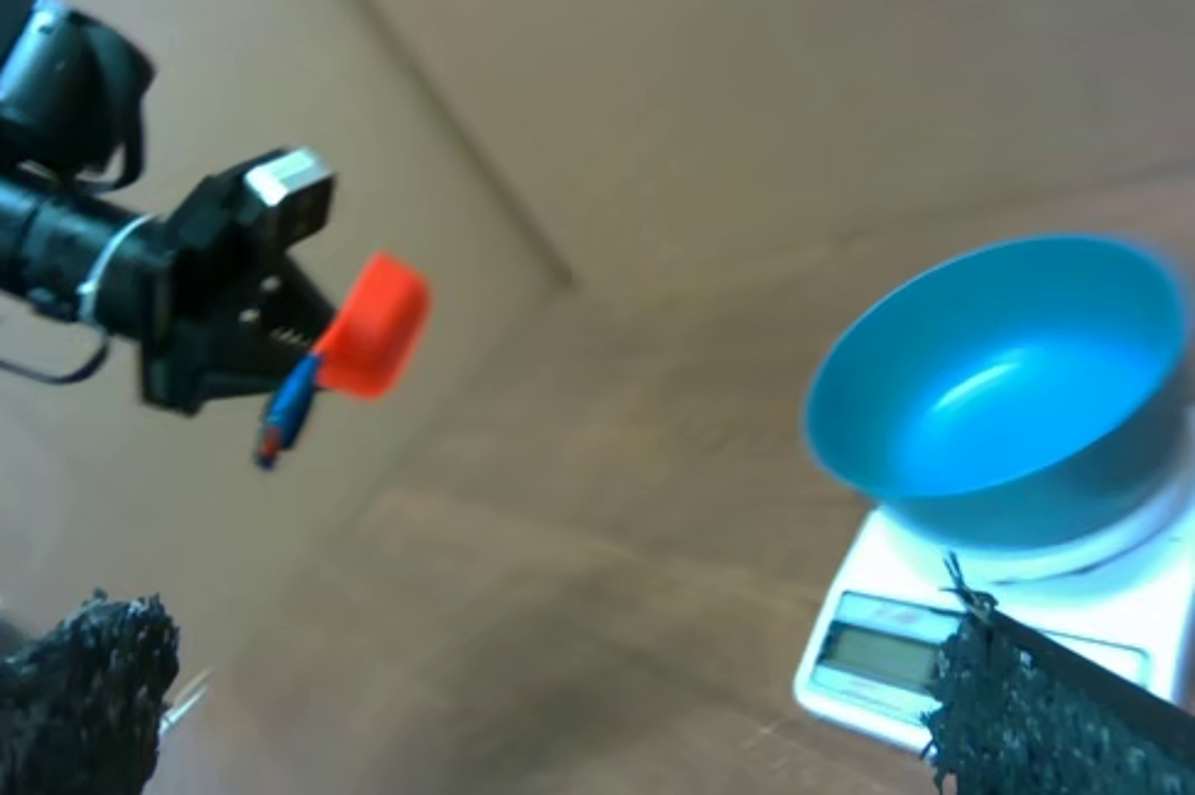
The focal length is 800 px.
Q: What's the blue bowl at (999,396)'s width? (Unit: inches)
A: 6.4 in
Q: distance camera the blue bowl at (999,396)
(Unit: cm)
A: 41.5 cm
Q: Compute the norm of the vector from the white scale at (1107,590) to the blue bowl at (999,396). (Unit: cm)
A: 11.7 cm
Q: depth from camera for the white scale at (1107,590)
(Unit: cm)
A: 32.5 cm
